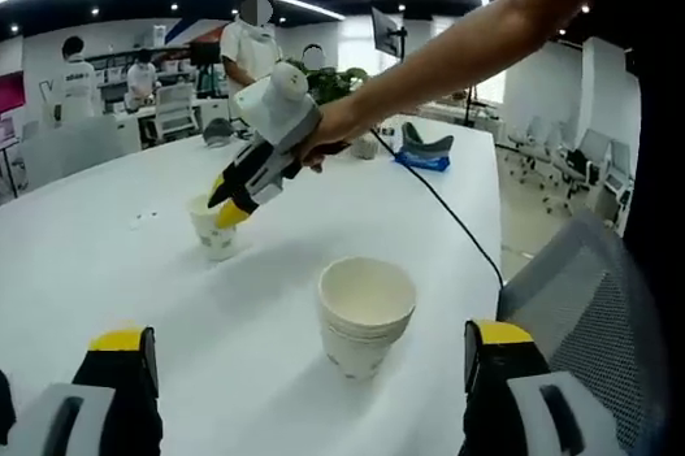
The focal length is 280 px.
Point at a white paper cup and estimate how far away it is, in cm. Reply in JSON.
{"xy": [216, 239], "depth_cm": 36.7}
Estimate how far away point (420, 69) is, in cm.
25.9
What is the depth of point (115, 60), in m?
3.750
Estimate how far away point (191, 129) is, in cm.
302.8
